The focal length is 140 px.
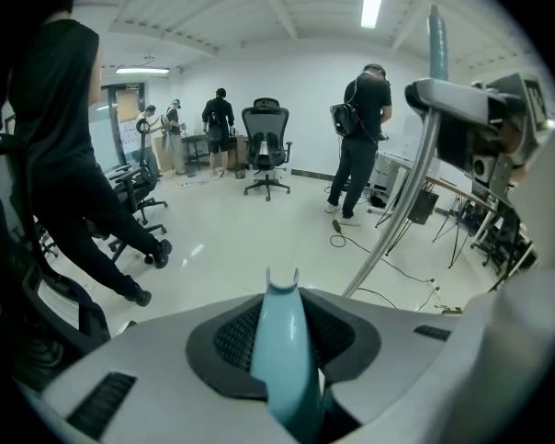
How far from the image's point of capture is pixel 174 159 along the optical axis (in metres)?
2.583

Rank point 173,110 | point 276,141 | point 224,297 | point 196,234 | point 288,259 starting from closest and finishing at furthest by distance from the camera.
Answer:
point 224,297 < point 288,259 < point 196,234 < point 276,141 < point 173,110

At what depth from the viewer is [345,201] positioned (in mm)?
1359

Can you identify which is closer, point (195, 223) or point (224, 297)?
point (224, 297)

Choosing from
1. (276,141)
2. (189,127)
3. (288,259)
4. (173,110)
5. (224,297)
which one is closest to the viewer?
(224,297)

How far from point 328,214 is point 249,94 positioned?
9.123 feet

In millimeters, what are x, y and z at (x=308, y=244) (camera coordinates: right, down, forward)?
(260, 187, 1144)

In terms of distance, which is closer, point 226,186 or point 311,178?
point 226,186

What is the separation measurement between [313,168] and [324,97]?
4.361 ft

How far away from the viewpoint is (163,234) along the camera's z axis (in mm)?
1139

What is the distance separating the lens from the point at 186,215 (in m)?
1.427

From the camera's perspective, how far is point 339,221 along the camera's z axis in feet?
4.647

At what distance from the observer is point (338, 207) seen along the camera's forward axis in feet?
5.304

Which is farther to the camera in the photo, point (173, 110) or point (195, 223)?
point (173, 110)

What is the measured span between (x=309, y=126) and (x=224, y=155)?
1654 millimetres

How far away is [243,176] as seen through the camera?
2.506 metres

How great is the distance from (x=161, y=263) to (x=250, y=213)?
95.8 centimetres

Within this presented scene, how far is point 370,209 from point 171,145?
12.963 ft

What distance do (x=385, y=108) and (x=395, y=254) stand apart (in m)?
1.285

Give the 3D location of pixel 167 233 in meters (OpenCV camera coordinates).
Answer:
(-1.074, 0.117, 1.153)

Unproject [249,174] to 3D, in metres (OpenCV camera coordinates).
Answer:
(-0.579, -0.986, 2.741)

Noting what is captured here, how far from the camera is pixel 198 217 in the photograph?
1.402 metres

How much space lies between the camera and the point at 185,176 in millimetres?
2707
